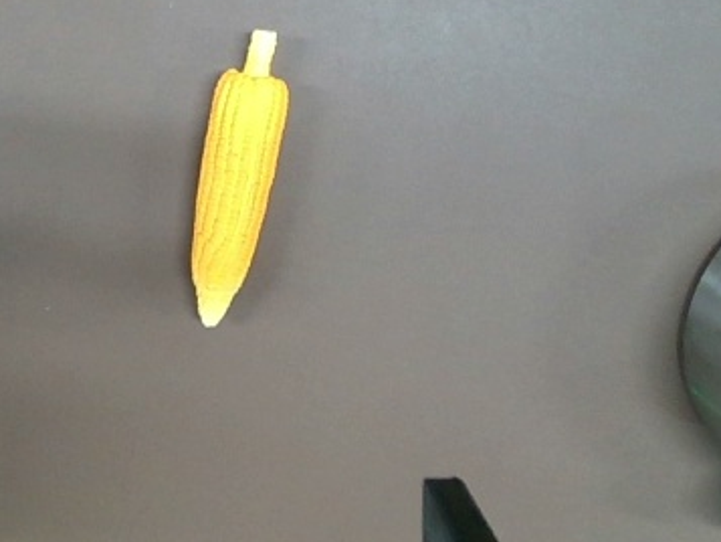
Q: How much farther forward along the tool axis is the corn located at <249, 106> than the fingertips?
A: approximately 35.6cm
Q: Give the up/down error between the gripper's forward axis and the corn located at <249, 106>, measured in the wrist camera view.
A: 8.3cm up
Q: To get my fingers lined up with the corn located at <249, 106>, which way and how far do I move sideways?
A: 1.5cm right
